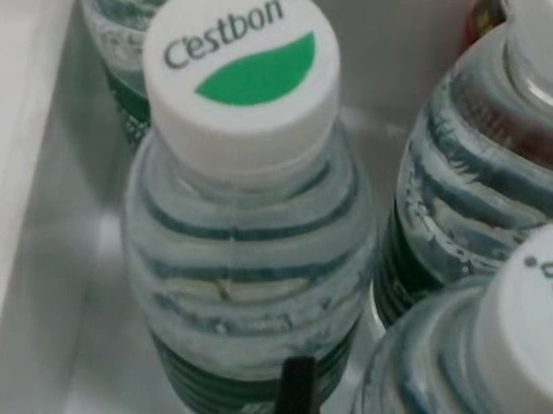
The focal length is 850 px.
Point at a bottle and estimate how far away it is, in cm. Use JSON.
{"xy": [248, 224], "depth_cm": 16.2}
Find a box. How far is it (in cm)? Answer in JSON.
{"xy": [73, 399], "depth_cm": 29.8}
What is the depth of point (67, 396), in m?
0.30
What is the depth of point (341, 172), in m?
0.17
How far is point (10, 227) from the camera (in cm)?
24.2
